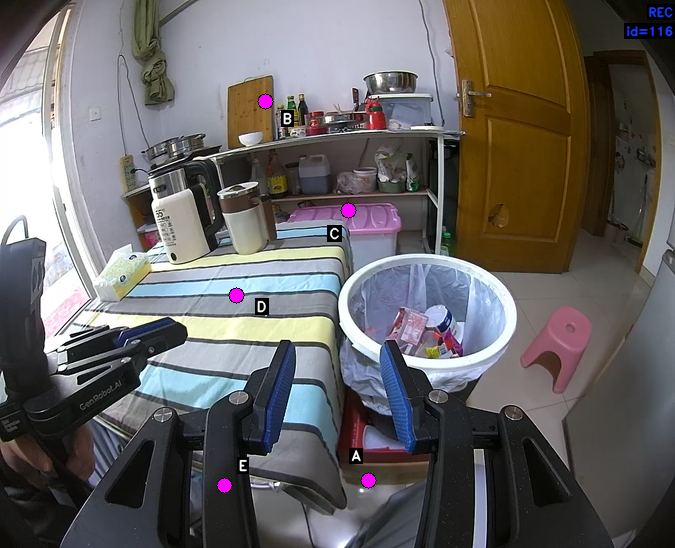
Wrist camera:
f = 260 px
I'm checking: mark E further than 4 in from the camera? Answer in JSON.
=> {"value": false}
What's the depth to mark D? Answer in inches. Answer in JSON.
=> {"value_in": 15.3}
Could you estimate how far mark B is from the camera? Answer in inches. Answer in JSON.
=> {"value_in": 46.7}
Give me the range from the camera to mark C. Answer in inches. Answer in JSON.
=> {"value_in": 49.8}
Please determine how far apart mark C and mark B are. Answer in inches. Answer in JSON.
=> {"value_in": 32.8}
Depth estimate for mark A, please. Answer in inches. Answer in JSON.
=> {"value_in": 19.1}
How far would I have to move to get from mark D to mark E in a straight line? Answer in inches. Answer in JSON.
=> {"value_in": 14.6}
